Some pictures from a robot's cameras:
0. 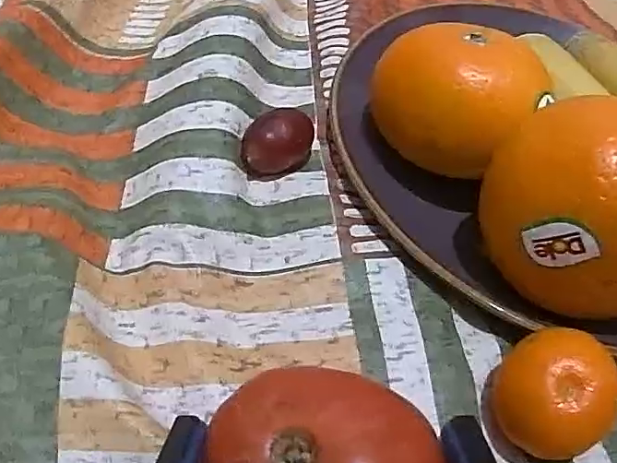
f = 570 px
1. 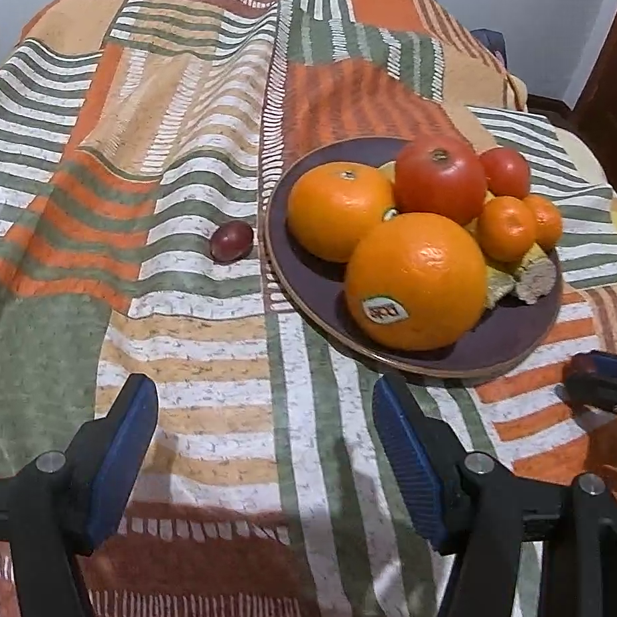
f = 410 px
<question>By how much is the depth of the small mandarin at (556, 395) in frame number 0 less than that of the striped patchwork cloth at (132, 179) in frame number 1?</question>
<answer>14.8 cm</answer>
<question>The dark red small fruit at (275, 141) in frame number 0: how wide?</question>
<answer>around 2.4 cm</answer>
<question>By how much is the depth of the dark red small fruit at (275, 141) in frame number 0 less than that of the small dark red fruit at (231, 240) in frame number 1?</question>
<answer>4.6 cm</answer>
